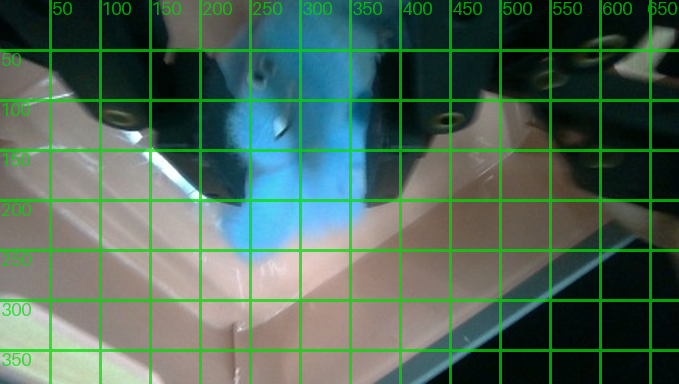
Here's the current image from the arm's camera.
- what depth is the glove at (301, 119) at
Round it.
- 4 in or so.
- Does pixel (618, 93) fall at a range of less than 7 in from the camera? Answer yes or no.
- Yes.
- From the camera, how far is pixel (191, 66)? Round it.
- Roughly 3 in.
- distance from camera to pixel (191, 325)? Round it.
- That's 8 in.
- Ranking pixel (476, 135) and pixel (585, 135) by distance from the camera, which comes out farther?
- Pixel (476, 135), by depth.
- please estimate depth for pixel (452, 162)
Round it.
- It's roughly 9 in from the lens.
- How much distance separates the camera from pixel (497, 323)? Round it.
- Roughly 6 in from the viewpoint.
